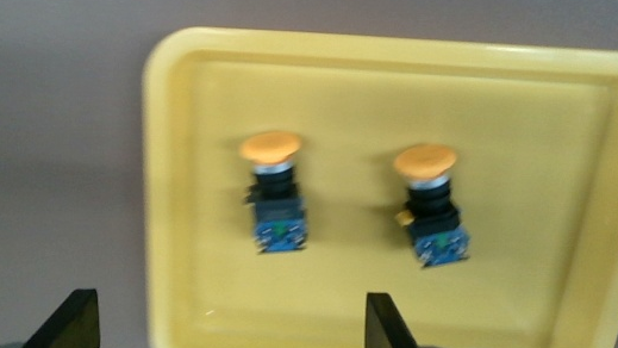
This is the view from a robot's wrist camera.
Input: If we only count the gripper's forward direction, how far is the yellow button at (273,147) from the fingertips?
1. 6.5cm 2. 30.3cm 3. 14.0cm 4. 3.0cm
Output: 3.
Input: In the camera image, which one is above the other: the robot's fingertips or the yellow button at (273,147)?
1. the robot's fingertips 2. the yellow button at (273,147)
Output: 2.
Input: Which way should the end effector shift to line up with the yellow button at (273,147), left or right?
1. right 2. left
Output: 1.
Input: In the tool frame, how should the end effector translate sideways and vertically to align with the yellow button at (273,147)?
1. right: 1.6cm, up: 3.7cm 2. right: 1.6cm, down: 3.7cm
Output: 1.
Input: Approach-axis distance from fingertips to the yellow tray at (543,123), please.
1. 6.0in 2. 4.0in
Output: 1.
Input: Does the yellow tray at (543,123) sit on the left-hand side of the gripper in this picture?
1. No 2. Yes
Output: 1.
